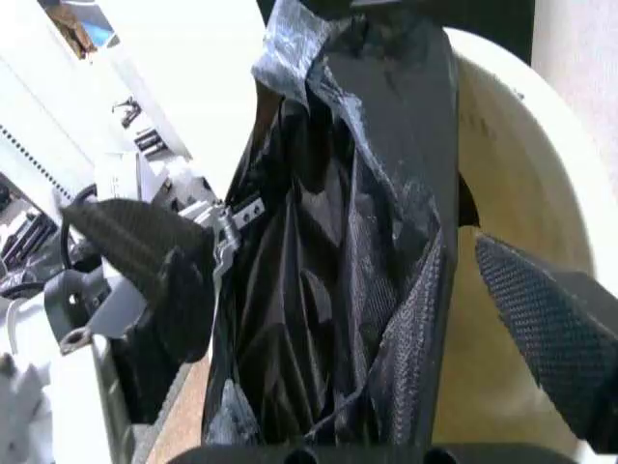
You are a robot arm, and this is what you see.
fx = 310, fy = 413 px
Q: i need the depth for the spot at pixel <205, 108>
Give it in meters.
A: Approximately 0.673 meters.
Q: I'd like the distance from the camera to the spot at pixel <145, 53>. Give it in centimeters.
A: Approximately 65.0 centimeters.
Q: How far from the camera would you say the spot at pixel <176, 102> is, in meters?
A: Approximately 0.707 meters.
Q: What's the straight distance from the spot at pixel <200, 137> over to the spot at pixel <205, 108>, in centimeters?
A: Approximately 9.1 centimeters.
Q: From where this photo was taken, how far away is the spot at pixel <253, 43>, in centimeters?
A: Approximately 50.9 centimeters.
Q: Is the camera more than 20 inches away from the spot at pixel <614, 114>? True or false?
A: False.
